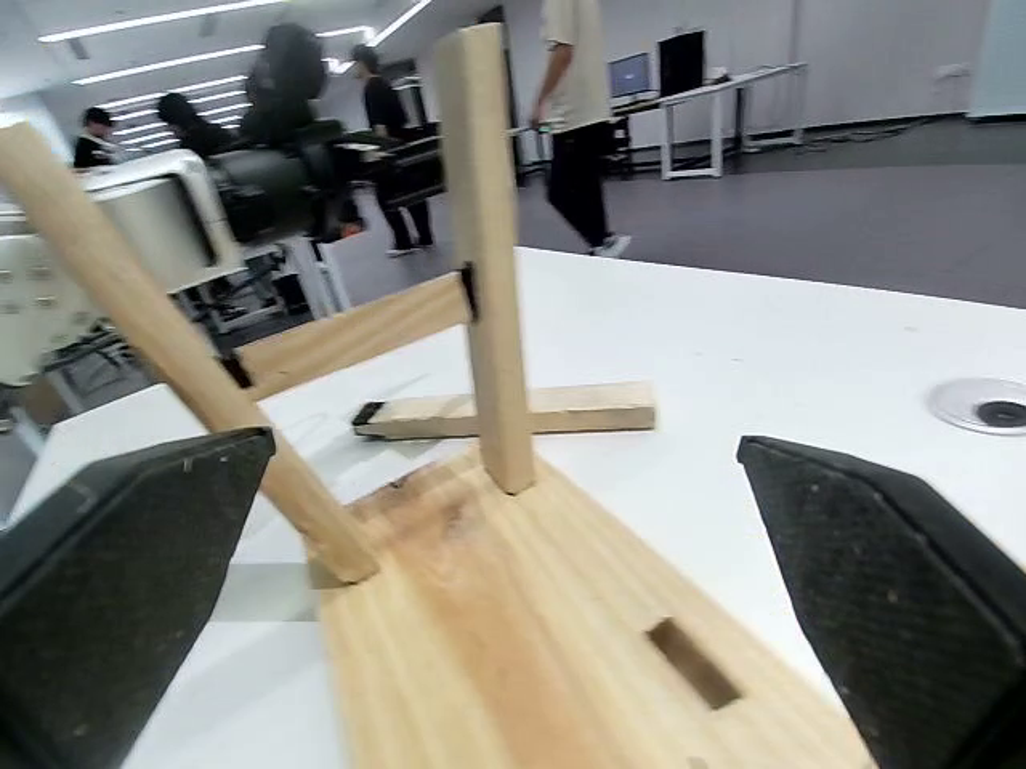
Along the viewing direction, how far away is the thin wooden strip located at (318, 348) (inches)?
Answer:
8.7 in.
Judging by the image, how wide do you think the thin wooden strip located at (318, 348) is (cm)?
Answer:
2.3 cm.
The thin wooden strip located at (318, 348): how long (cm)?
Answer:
10.4 cm.
